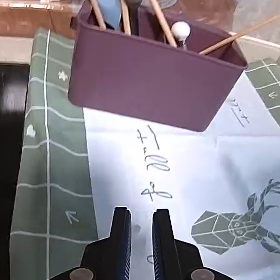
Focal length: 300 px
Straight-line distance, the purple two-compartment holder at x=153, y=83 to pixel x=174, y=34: 2.8 inches.
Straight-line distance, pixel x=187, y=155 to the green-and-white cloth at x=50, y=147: 6.2 inches.
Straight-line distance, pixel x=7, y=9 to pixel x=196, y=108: 11.6 inches.
